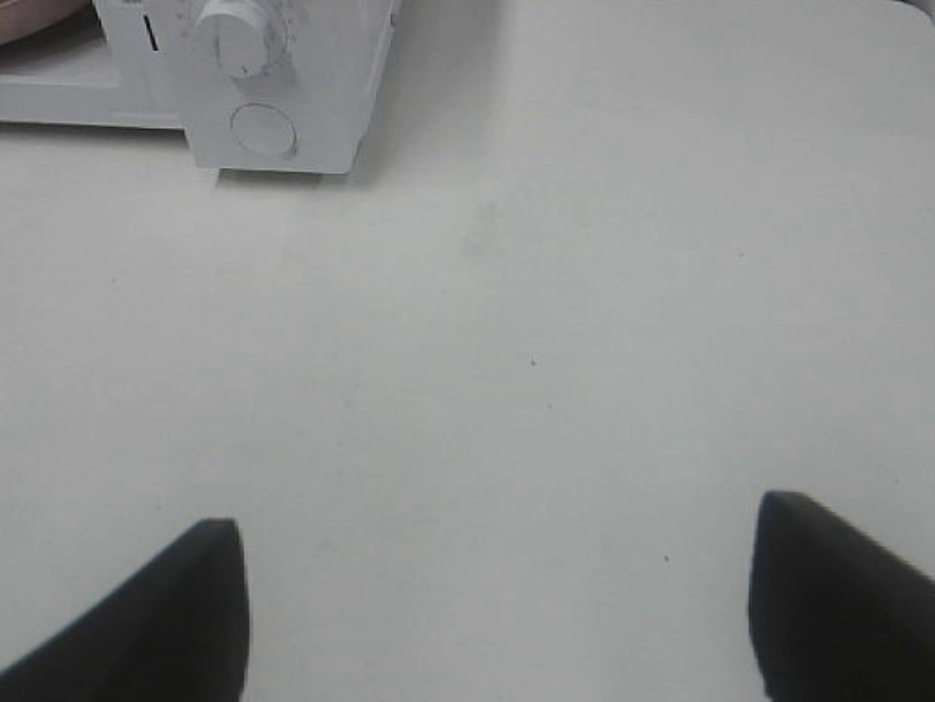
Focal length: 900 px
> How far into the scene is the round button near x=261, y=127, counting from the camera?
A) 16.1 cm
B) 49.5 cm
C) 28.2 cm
B
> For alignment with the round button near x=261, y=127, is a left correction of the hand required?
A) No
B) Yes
B
